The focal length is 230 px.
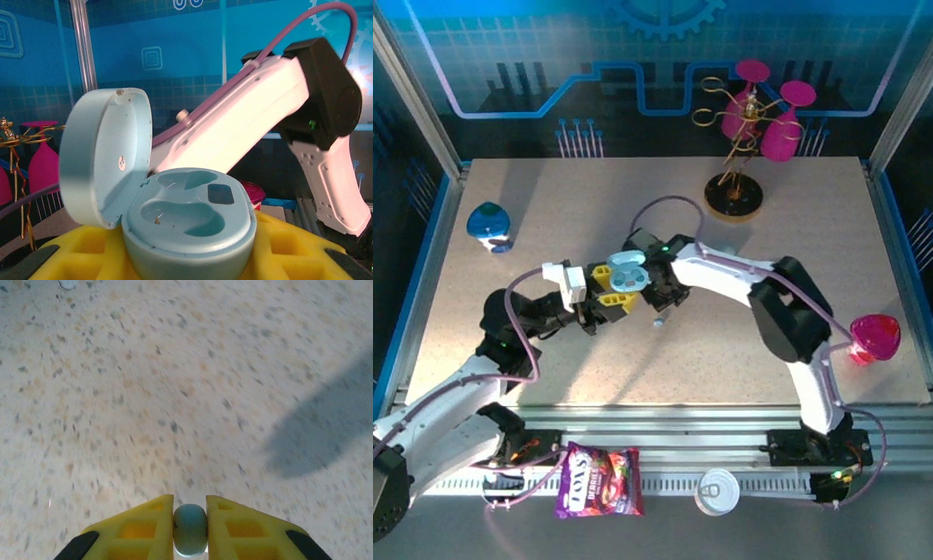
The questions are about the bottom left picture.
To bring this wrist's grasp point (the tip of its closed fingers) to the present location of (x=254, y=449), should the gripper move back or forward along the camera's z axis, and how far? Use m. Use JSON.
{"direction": "forward", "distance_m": 0.019}

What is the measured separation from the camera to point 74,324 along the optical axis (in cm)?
9.1

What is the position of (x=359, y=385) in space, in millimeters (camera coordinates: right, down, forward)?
(83, -18, 109)

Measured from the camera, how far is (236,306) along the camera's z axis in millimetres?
96

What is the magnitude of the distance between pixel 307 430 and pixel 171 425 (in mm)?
67

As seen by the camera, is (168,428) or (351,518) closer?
(168,428)

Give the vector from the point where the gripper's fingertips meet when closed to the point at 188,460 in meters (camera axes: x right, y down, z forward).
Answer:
(-0.001, -0.016, 0.017)

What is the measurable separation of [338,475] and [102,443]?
12.2cm

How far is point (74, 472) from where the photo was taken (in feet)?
0.348

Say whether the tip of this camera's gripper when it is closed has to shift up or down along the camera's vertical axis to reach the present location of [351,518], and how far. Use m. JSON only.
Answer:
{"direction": "down", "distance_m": 0.020}

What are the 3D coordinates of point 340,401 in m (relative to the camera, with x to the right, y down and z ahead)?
(0.075, -0.010, 0.110)

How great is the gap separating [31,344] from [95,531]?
0.078 meters

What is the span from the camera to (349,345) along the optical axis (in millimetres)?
104

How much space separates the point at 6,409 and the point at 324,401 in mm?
145

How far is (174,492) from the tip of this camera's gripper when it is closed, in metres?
0.022

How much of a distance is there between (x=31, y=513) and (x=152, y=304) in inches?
4.40

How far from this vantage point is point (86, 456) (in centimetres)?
10.5

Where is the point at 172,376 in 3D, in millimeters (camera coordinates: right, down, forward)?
(-7, -20, 100)

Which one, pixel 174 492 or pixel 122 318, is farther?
pixel 174 492

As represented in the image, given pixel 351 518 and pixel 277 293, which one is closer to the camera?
pixel 277 293

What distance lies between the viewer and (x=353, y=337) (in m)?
0.104

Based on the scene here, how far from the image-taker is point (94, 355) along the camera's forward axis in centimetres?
9.5

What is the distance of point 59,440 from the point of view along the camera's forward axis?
102mm

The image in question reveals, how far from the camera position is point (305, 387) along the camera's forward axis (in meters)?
0.107
